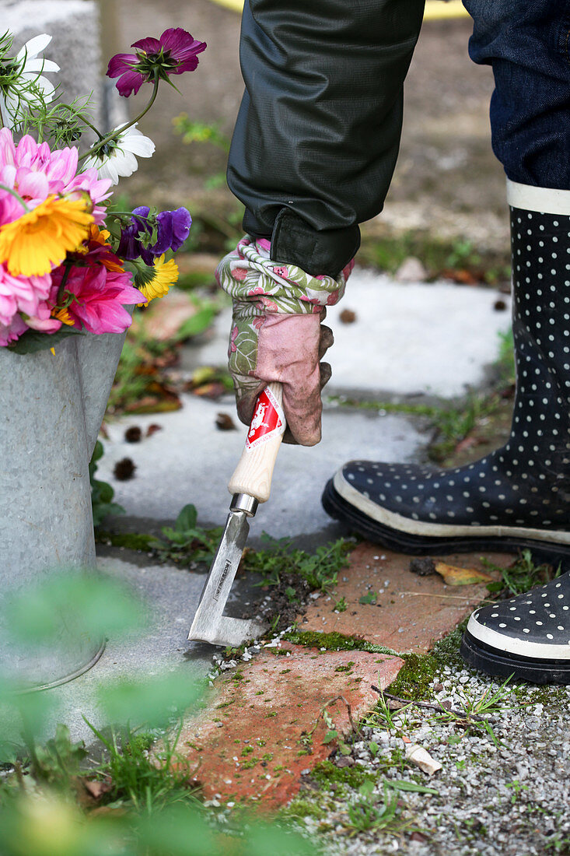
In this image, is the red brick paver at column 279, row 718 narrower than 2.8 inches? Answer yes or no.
no
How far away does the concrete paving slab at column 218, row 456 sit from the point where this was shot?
about 59.5 inches
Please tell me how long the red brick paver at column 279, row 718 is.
about 7.4 inches
